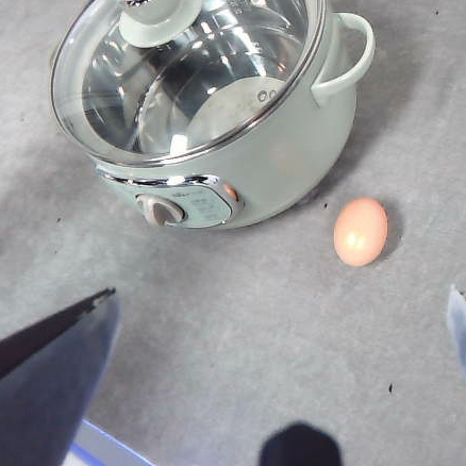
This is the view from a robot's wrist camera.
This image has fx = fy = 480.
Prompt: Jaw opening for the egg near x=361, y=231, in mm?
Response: Around 43 millimetres

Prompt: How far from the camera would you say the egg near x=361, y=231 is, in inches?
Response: Around 14.8 inches

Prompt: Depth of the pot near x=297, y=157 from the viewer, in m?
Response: Around 0.375 metres

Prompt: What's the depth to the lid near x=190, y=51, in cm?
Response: Around 47.0 centimetres

